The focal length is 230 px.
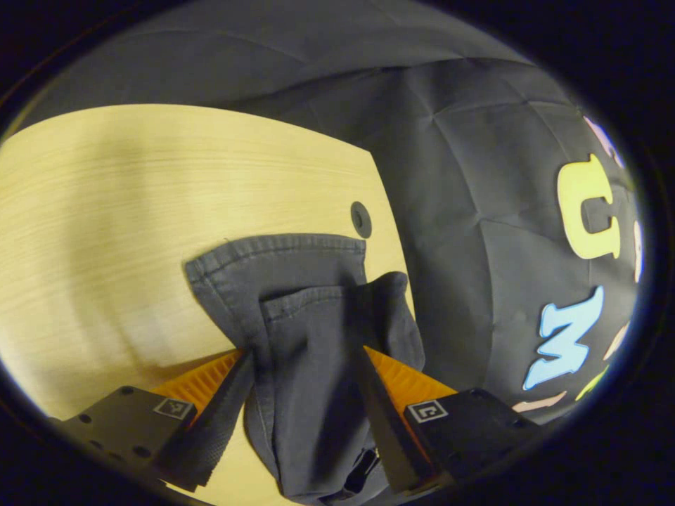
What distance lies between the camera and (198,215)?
0.469ft

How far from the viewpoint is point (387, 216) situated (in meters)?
0.463

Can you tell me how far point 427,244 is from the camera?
0.646 m

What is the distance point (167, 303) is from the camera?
112 millimetres

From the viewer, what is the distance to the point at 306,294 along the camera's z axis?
0.623 feet

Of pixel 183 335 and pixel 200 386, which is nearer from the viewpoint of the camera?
pixel 200 386

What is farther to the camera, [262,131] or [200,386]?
[262,131]

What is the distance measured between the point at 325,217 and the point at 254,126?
0.153 metres

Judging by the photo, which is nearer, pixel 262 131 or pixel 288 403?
pixel 288 403

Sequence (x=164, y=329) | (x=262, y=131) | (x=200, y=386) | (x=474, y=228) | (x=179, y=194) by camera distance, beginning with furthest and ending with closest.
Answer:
(x=474, y=228) > (x=262, y=131) > (x=179, y=194) > (x=164, y=329) > (x=200, y=386)

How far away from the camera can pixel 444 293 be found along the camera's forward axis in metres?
0.626

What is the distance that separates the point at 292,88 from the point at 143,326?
39.57 inches

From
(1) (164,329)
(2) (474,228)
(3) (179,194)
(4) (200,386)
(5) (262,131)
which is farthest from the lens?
(2) (474,228)

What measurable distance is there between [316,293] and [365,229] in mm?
190

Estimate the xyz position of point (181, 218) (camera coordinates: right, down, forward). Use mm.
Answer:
(-111, -29, 131)

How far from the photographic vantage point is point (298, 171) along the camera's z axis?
25.4cm

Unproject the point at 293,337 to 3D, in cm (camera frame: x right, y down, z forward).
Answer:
(-3.4, 7.9, 16.9)

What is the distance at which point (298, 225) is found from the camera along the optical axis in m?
0.232

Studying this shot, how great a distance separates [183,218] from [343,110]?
90.4 cm

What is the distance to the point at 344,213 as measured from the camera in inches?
12.43

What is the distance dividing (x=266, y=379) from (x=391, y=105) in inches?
37.23

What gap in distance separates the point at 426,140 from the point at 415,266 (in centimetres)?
47.4

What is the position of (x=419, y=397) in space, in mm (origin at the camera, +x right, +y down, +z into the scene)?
(40, 72, 77)
